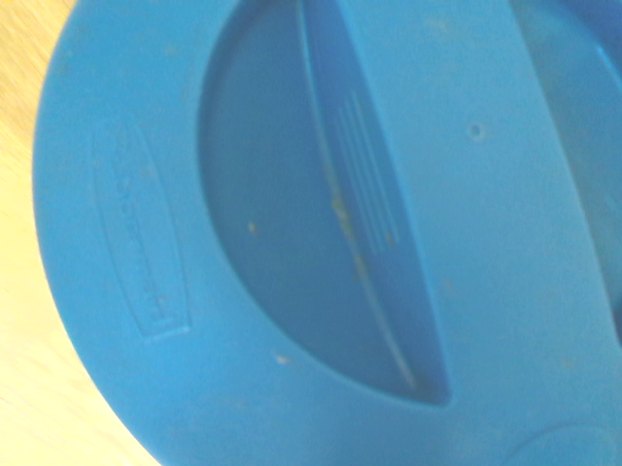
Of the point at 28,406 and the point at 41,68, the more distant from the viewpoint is the point at 28,406.
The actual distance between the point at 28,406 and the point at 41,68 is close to 246 millimeters.
